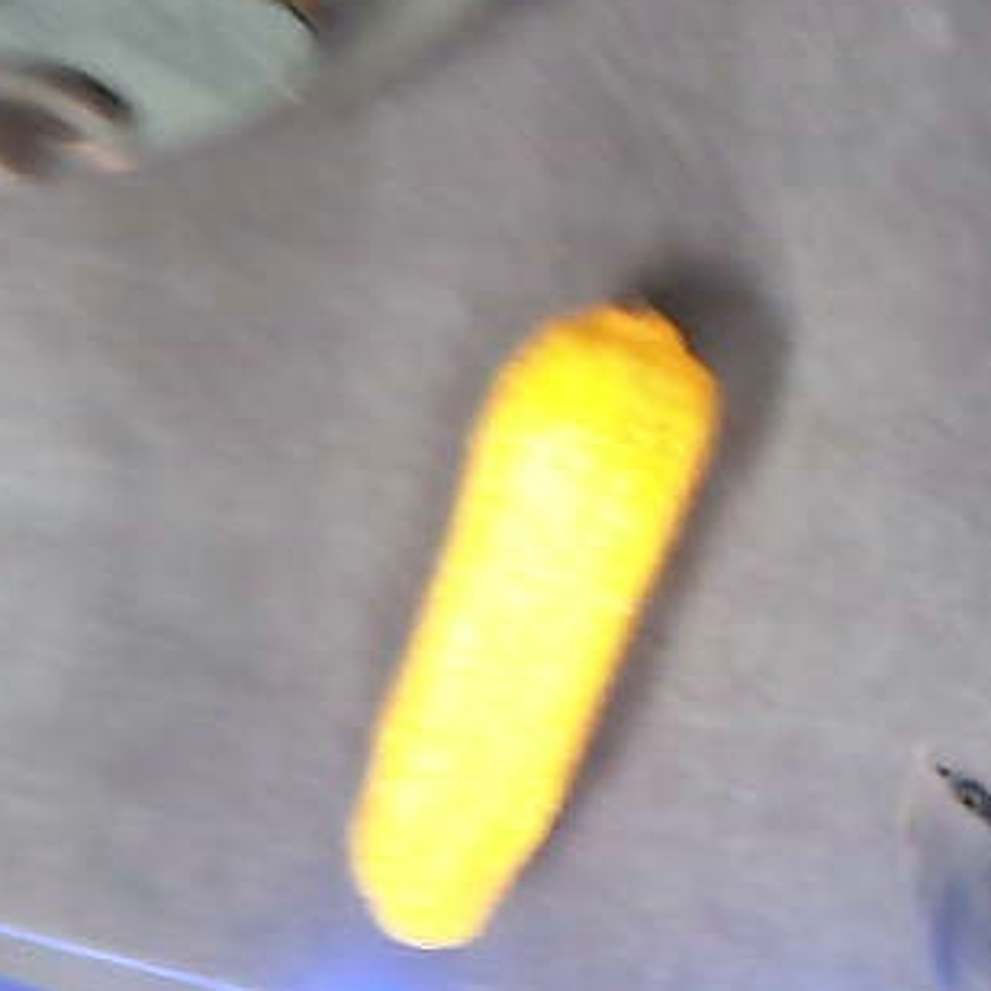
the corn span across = 3.8 centimeters
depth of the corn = 25.8 centimeters
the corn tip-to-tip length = 13.8 centimeters
